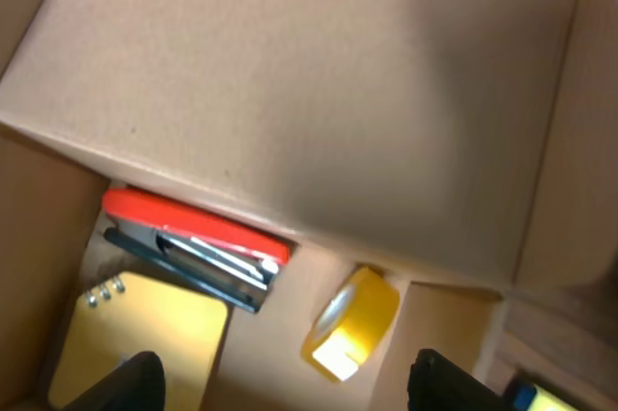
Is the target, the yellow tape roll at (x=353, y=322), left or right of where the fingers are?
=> right
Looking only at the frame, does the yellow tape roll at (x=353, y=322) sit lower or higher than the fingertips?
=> higher
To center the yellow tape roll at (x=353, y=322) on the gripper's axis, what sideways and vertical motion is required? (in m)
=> 0.032 m to the right / 0.045 m down
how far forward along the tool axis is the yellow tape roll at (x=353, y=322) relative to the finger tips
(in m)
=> 0.083 m
